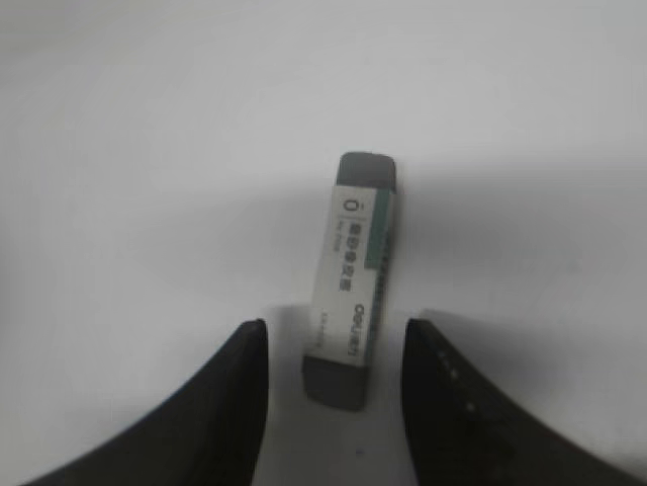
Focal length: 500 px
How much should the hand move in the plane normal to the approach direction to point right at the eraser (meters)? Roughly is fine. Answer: Right: 0.00 metres / up: 0.02 metres.
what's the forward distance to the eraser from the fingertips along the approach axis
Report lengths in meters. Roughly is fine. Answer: Approximately 0.01 metres.
